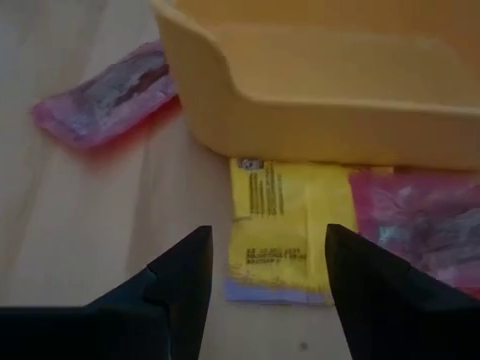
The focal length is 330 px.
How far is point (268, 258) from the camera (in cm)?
13.8
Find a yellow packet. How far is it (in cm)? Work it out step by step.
Pixel: (283, 229)
Edges: (287, 303), (294, 163)
Size in pixels = √((294 - 287)² + (303 - 163)²) = 140 px
Real size ≈ 6.4 cm
Depth = focal length · real size / size in pixels = 330 · 6.4 / 140 = 15.1 cm
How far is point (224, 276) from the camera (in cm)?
13.6
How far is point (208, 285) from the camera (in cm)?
9.5
